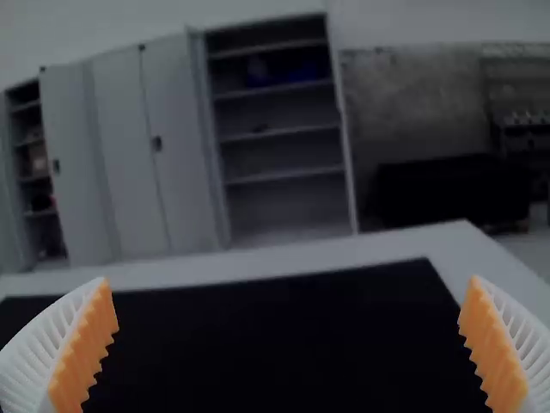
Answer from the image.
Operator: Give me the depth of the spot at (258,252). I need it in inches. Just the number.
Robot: 45.6
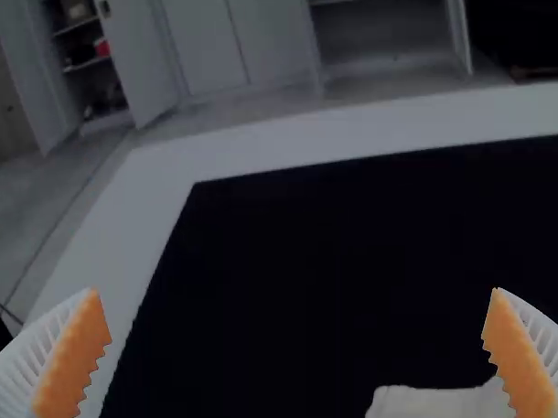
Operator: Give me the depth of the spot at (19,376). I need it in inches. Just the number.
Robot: 3.4
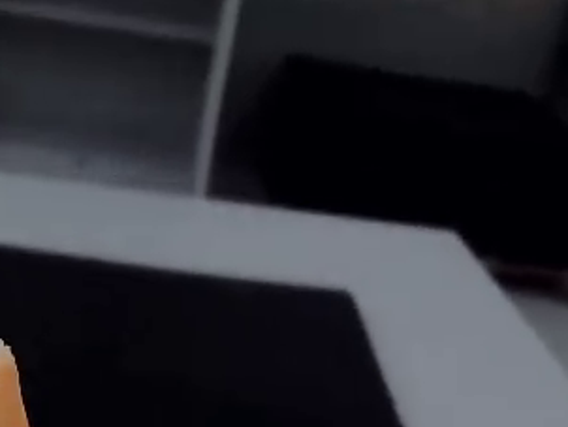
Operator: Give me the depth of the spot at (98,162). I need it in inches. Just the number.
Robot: 150.9
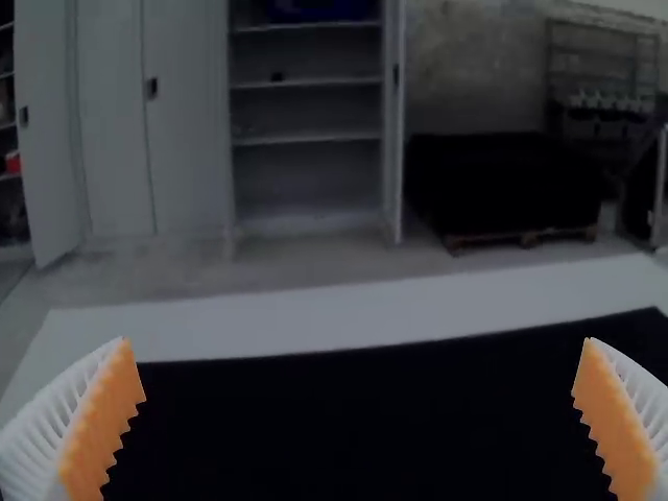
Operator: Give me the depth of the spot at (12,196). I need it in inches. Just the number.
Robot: 143.2
